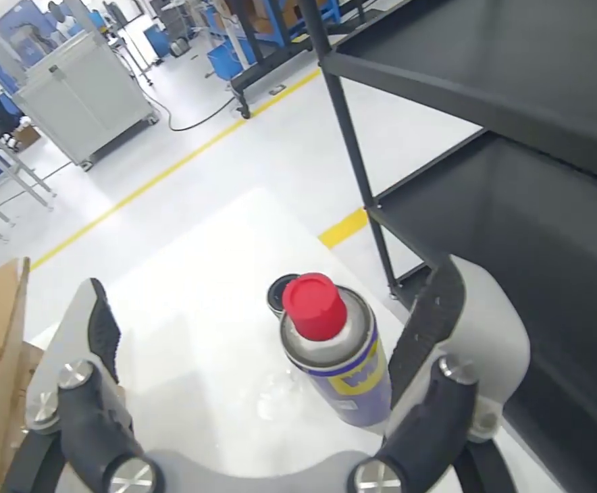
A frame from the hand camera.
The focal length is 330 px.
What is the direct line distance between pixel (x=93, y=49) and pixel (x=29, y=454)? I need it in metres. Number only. 3.588
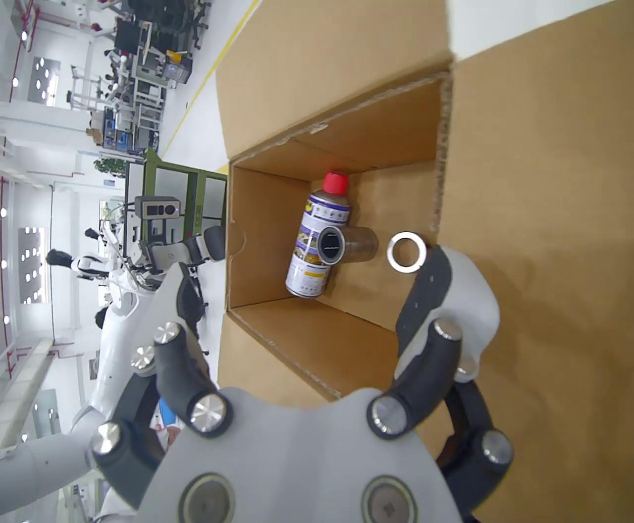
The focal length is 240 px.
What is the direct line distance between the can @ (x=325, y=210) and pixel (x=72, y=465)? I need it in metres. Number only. 0.608
